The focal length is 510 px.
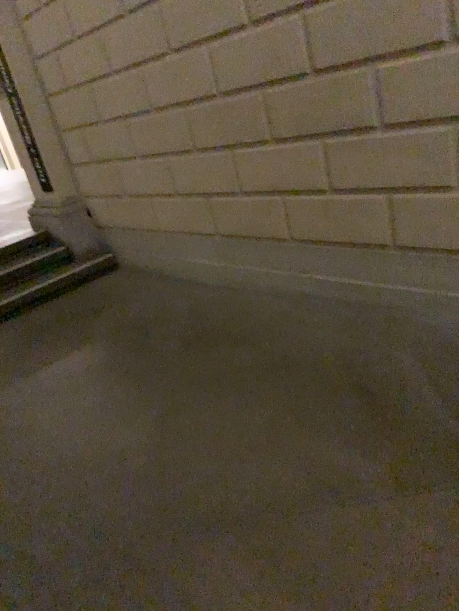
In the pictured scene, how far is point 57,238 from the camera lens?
455 cm

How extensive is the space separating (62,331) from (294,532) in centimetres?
235

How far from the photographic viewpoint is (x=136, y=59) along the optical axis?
10.4 ft

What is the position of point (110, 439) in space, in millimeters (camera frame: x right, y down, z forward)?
(-509, 604, 2180)

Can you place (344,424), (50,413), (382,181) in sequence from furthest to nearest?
(50,413) → (382,181) → (344,424)

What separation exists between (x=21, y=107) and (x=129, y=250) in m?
1.53

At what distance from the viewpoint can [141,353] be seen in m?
2.86

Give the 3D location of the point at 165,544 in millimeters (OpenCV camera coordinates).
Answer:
(-199, 771, 1591)

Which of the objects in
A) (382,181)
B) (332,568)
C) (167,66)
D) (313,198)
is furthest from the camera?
(167,66)

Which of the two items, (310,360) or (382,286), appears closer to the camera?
(310,360)

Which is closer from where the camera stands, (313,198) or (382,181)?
(382,181)

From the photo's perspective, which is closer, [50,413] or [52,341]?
[50,413]

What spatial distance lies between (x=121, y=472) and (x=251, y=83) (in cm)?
197

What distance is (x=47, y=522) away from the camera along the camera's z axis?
1.80 m

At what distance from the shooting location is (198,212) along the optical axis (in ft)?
11.2

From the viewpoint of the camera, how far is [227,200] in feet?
10.3

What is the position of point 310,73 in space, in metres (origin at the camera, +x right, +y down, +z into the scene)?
(0.38, -1.04, 2.33)

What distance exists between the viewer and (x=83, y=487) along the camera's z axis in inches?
76.1

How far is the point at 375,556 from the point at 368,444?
46 centimetres

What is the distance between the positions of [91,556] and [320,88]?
6.93 ft

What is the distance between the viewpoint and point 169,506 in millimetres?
1730

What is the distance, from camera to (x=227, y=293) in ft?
10.9

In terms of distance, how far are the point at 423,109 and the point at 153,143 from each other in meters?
1.91
